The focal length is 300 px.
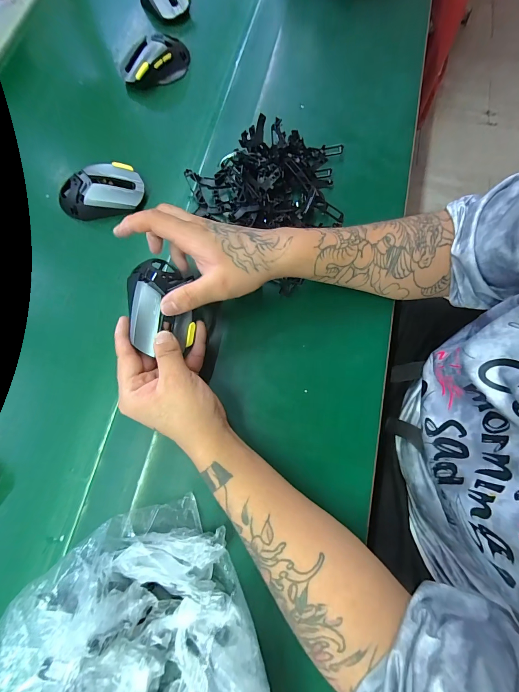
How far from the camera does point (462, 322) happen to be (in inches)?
17.81

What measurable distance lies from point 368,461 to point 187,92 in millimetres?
599

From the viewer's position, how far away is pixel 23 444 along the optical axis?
1.158 ft

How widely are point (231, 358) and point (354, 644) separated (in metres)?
0.273

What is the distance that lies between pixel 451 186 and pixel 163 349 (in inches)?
59.04

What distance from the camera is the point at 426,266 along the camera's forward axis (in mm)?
340

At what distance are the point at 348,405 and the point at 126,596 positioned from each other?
0.285 meters

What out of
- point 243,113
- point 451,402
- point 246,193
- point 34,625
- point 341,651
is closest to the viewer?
point 341,651

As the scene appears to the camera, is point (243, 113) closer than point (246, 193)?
No

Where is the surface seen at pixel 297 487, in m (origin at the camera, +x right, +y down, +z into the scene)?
(0.041, 0.150, 0.321)

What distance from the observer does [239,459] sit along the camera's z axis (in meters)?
0.282

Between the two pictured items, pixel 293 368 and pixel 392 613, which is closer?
pixel 392 613

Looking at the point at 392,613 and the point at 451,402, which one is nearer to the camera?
the point at 392,613

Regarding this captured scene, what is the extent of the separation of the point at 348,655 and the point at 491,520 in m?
0.148

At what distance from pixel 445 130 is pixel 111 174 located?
1.512m

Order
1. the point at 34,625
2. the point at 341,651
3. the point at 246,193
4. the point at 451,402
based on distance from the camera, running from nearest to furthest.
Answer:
the point at 341,651 < the point at 34,625 < the point at 451,402 < the point at 246,193

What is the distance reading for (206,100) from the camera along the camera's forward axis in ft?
1.594

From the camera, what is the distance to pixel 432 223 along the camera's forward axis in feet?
1.111

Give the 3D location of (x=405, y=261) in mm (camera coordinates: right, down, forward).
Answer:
(161, -94, 336)

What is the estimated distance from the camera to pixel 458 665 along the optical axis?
196 mm

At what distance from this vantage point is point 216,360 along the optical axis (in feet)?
1.187

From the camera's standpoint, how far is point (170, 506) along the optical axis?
31.4 centimetres

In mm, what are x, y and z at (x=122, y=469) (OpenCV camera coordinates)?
(-151, 135, 332)
